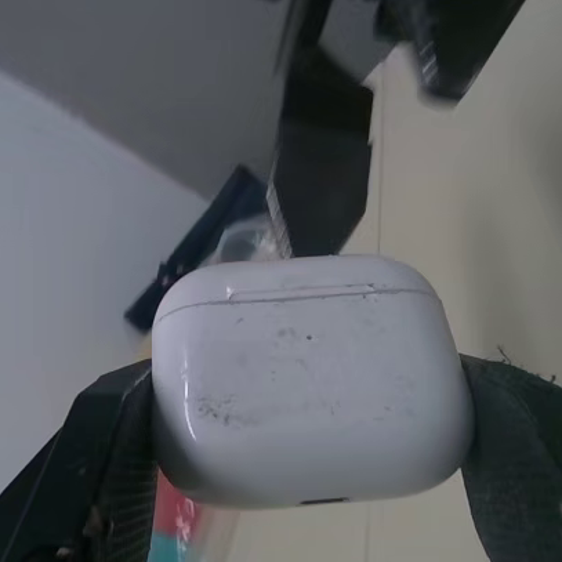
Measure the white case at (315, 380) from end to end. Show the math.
Physical size ≈ 5.0 cm
Edges: (155, 391), (462, 370)
Size in pixels = √((462 − 155)² + (391 − 370)²) = 308 px
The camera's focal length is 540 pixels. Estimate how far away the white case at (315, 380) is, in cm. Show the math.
Distance from the camera = focal length × physical size ÷ size in pixels = 540 × 5.0 ÷ 308 = 8.8 cm
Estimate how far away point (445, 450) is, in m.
0.08
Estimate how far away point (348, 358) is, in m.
0.09
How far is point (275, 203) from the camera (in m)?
0.13
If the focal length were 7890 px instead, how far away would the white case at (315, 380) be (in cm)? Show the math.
Distance from the camera = focal length × physical size ÷ size in pixels = 7890 × 5.0 ÷ 308 = 128.1 cm
